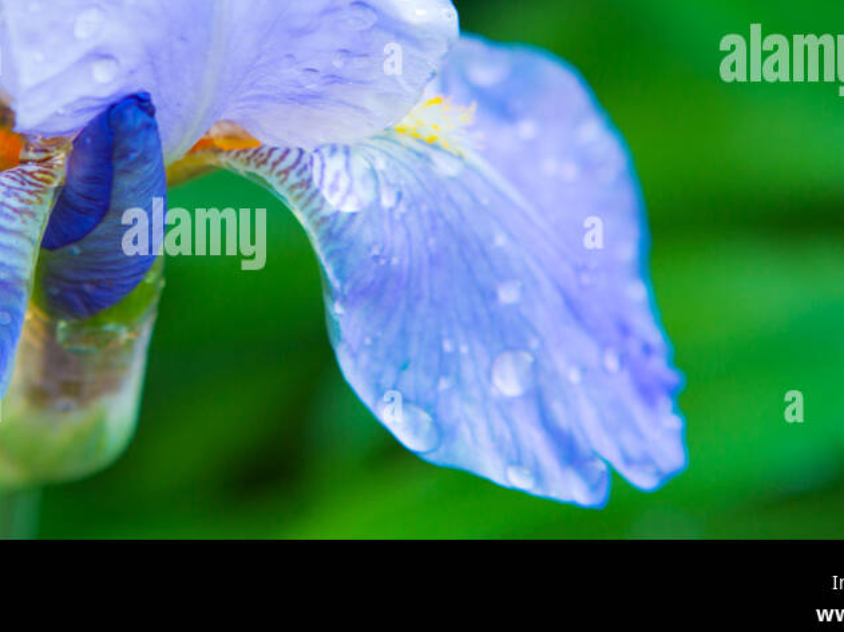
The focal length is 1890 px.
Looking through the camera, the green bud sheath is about twenty centimetres away.
